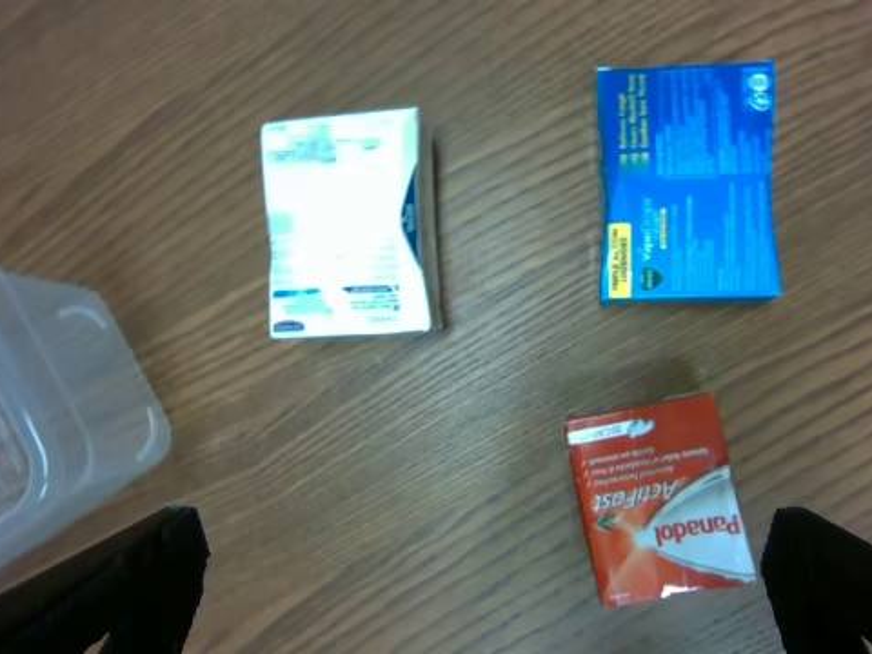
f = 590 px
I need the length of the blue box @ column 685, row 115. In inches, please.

4 inches

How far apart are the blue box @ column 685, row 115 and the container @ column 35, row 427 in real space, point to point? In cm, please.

31 centimeters

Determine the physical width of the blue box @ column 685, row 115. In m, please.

0.08 meters

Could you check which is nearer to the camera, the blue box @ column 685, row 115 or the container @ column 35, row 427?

the container

